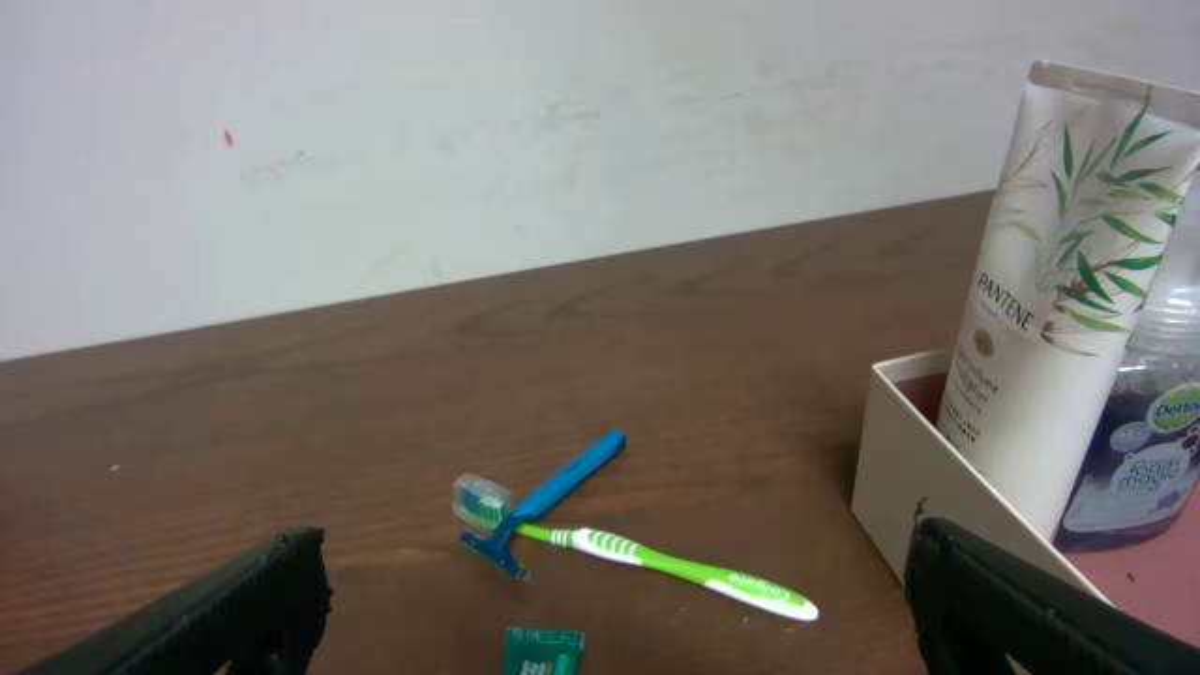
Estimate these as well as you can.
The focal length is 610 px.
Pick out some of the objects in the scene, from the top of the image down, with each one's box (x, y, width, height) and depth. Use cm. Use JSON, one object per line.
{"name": "white Pantene tube", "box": [938, 62, 262, 476], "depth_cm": 17.4}
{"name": "white storage box", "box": [851, 351, 257, 249], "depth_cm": 25.5}
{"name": "blue razor", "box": [461, 429, 165, 150], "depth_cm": 33.7}
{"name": "green toothbrush", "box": [454, 476, 364, 145], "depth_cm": 31.8}

